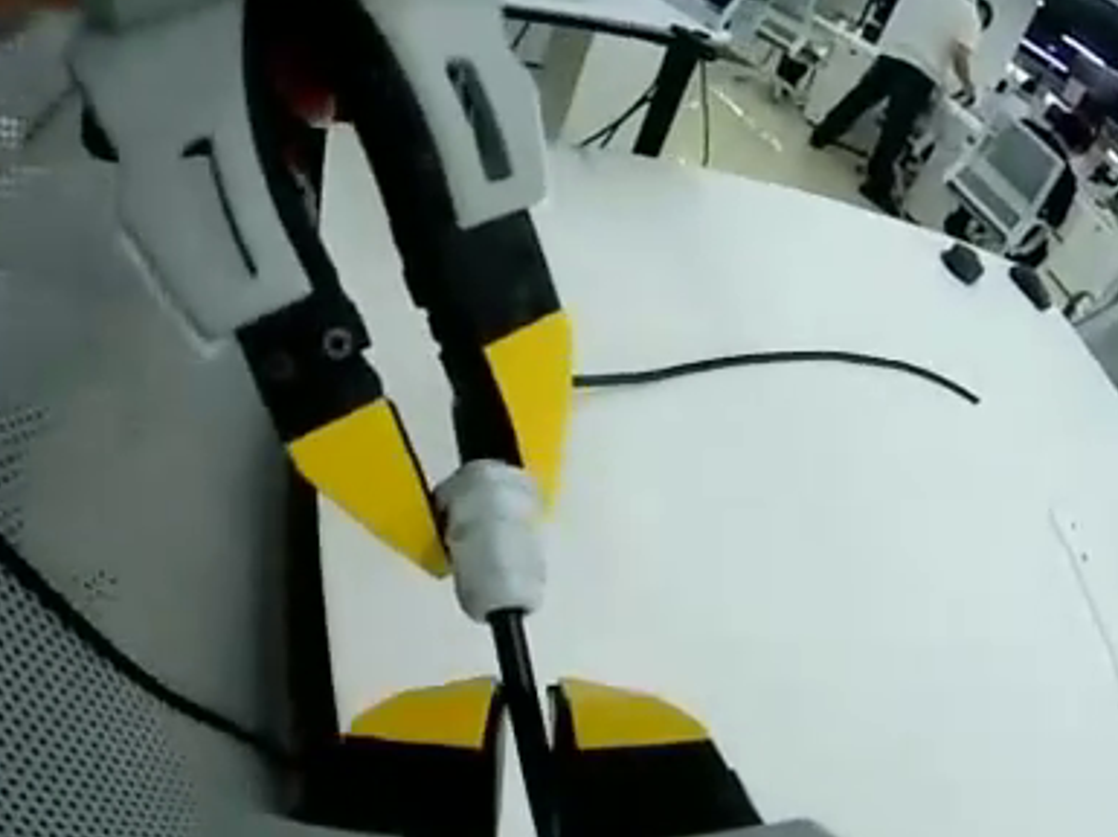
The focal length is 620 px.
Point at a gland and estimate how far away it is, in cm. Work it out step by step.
Pixel: (489, 524)
Edge pixels: (448, 547), (542, 528)
Apparent size = √((542 - 448)² + (547 - 528)²) = 96 px
Physical size ≈ 1.9 cm
Depth = focal length × physical size / apparent size = 620 × 1.9 / 96 = 12.3 cm
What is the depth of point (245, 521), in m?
0.230
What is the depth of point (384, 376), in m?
0.305
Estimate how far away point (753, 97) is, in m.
3.683
